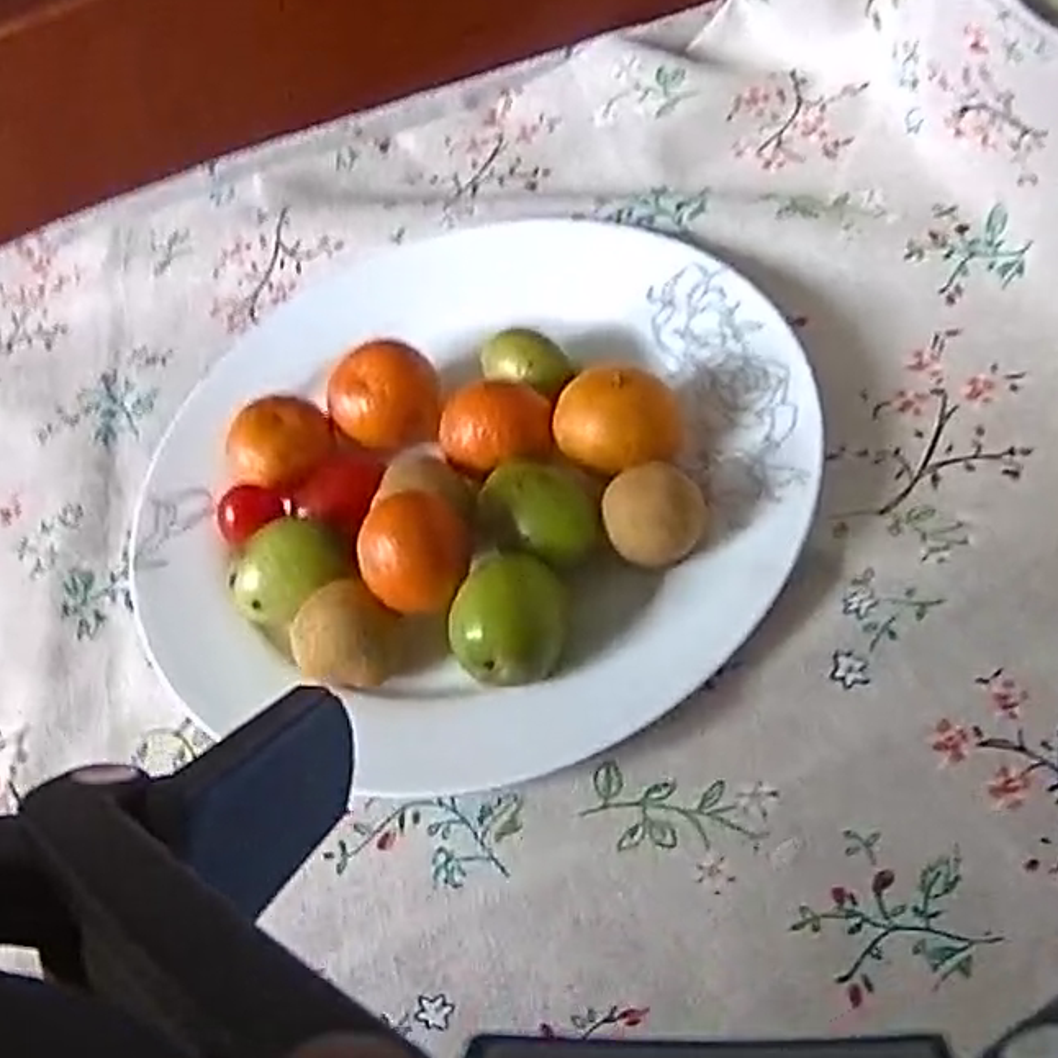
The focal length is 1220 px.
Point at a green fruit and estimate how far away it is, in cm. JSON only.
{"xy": [506, 621], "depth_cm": 28.6}
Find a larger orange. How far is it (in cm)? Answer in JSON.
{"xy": [388, 385], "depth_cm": 34.6}
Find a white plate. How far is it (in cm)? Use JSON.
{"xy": [634, 297], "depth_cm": 38.2}
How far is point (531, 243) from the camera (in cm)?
40.2
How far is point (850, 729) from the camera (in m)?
0.283
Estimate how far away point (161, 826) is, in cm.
9.1
